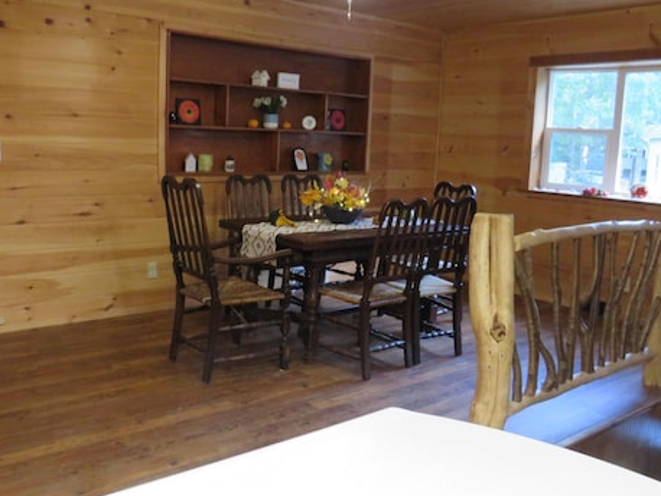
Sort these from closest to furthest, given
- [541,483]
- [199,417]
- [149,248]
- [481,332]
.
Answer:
[541,483]
[481,332]
[199,417]
[149,248]

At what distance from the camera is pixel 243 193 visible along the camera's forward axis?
15.3 ft

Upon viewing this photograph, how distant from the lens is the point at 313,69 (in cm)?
545

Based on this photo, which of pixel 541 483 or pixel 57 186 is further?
pixel 57 186

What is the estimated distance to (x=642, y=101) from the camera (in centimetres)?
484

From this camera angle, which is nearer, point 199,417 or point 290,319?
point 199,417

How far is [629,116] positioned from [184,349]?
3.71 m

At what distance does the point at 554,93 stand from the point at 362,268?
236 centimetres

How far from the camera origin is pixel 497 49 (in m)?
5.60

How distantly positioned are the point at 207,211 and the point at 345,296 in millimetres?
1624

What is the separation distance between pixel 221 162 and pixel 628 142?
3149 millimetres

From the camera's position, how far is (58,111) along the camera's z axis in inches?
158

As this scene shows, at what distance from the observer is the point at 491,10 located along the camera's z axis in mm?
5013

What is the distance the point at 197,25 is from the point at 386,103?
193 centimetres

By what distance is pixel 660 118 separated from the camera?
15.6 ft

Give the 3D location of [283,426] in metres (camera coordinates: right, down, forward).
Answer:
(-0.21, 0.80, 2.95)

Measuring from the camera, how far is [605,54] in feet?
15.9

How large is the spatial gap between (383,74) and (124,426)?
3874mm

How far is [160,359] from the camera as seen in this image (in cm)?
370

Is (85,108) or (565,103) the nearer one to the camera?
(85,108)

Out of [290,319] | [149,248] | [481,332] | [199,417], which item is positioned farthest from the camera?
[149,248]

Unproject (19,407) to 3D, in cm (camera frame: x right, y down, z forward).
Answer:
(-145, 74, 300)

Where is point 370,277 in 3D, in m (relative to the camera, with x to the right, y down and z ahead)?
(0.21, 0.16, 3.50)
